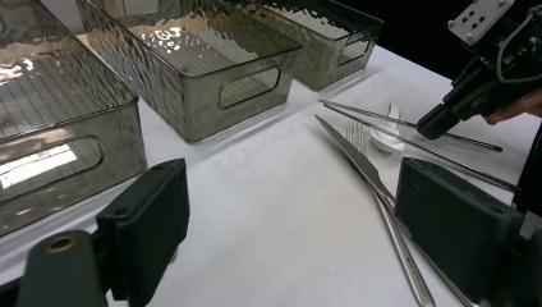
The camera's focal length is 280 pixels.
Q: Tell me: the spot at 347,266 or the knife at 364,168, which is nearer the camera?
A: spot at 347,266
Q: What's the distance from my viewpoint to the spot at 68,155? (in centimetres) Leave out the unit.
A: 23.9
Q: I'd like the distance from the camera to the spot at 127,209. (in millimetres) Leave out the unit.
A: 65
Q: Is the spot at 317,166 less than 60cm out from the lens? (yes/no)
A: Yes.
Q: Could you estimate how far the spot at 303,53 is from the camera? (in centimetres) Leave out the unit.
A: 37.9
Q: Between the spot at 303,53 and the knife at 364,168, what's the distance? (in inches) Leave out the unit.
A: 7.4
